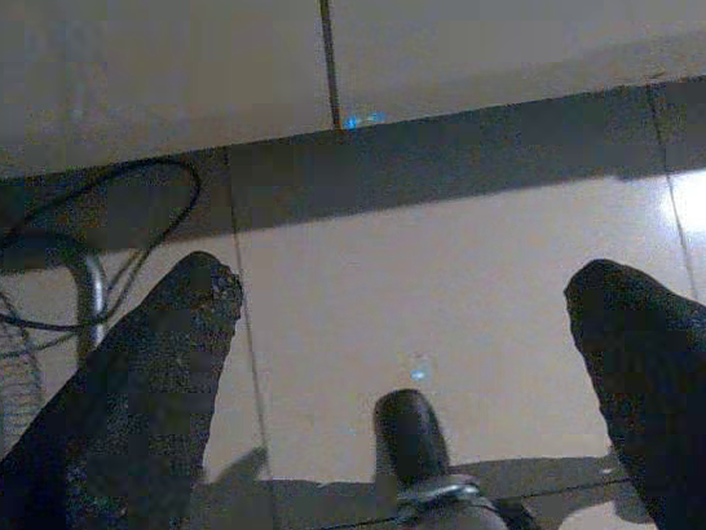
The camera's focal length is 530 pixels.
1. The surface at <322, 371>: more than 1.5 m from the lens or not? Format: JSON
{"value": false}
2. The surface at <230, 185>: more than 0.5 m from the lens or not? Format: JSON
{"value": true}
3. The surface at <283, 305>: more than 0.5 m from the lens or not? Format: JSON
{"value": true}
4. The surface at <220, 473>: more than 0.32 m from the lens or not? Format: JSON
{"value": true}
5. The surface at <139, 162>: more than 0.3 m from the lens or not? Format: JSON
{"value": true}
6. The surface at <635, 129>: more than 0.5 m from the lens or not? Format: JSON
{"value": true}
